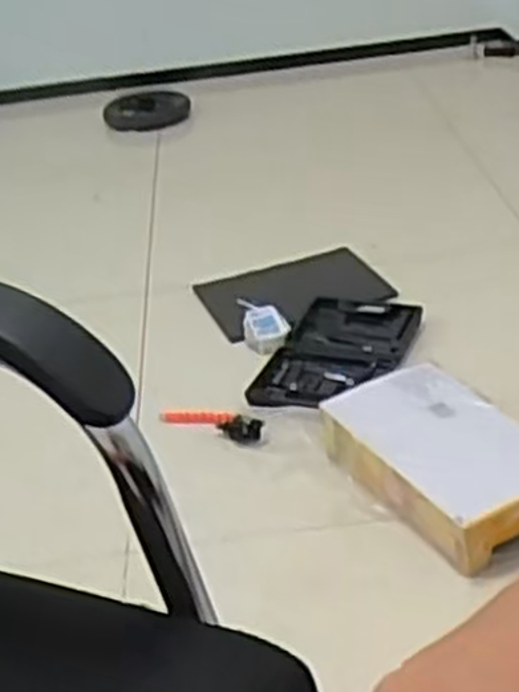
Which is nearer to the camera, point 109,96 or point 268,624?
point 268,624

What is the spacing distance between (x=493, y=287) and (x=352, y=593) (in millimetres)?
947

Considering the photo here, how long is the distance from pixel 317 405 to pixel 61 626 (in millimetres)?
941

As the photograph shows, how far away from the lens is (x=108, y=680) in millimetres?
558

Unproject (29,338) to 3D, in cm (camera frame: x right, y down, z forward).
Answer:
(-12.4, -0.4, 54.7)

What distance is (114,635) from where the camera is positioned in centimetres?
59.6

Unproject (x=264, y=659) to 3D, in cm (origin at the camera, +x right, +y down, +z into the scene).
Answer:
(0.3, 18.1, 57.8)

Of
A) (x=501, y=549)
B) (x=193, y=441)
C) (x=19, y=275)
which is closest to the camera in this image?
(x=501, y=549)

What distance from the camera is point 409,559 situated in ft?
4.458

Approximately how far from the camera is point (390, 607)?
4.428 ft

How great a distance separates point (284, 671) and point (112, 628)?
109mm

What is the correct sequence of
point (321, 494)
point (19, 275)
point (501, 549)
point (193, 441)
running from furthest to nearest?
point (19, 275) > point (193, 441) > point (321, 494) > point (501, 549)

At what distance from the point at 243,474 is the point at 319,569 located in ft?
0.761

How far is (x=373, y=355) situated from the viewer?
5.488 ft

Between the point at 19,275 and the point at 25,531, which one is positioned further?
the point at 19,275

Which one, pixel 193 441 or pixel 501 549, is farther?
pixel 193 441

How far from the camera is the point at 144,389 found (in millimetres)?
1729

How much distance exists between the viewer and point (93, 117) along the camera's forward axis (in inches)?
110.50

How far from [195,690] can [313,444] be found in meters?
0.944

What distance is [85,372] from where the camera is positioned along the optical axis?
0.551 metres

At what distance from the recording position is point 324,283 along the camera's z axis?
203.8 centimetres

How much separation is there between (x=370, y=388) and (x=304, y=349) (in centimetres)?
29.7

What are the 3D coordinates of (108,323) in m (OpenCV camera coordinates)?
(-0.396, -0.058, 2.652)
